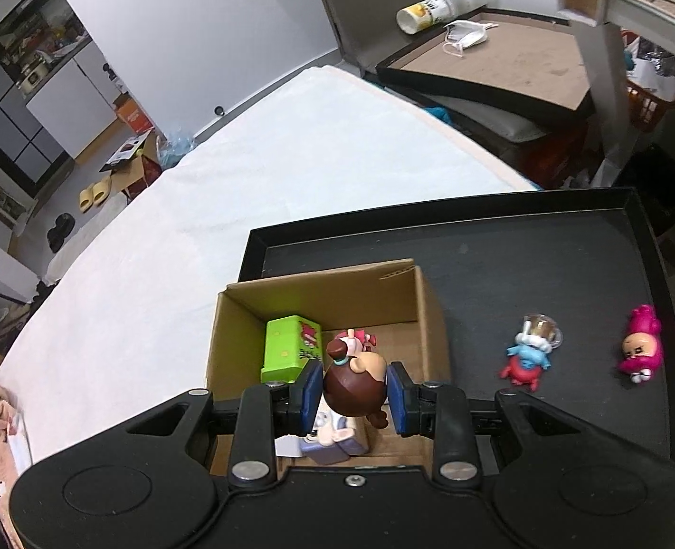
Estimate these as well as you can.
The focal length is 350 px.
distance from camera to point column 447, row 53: 53.6 centimeters.
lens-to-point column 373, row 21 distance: 58.2 centimeters.
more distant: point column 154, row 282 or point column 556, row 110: Point column 154, row 282.
